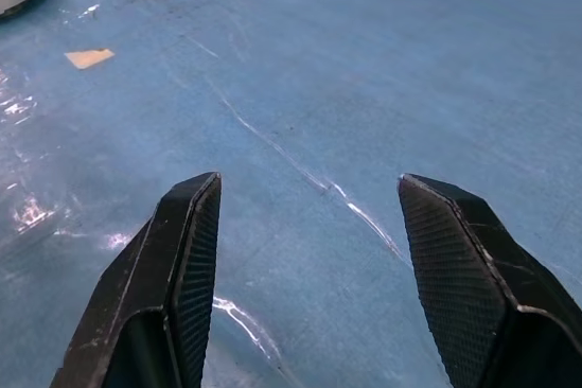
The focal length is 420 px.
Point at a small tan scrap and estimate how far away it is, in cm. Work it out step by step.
Pixel: (89, 58)
Opposite edges: (70, 61), (114, 56)
Apparent size = √((114 - 70)² + (61 - 56)²) = 44 px
Physical size ≈ 3.0 cm
Depth = focal length × physical size / apparent size = 420 × 3.0 / 44 = 28.6 cm
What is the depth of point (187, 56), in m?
0.265
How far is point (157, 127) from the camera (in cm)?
22.0
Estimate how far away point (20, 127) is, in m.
0.232
